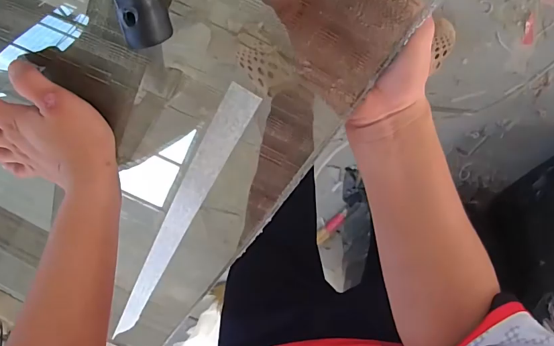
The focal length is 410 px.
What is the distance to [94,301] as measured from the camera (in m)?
0.256

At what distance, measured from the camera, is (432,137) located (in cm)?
27.9

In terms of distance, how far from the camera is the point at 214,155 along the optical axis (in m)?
0.310

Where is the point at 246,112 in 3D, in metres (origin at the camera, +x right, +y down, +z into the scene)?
(-0.021, -0.042, 0.285)

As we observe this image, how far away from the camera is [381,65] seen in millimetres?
248

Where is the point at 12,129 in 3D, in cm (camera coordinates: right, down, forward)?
(-21.2, -3.7, 28.3)

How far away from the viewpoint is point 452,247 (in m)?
0.284

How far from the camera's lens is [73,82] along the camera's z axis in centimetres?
29.0

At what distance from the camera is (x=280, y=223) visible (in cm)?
64.2

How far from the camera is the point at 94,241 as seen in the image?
0.889ft

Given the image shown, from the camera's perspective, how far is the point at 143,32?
21.8 cm

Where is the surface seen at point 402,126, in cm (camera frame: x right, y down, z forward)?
(8.6, -3.2, 27.3)
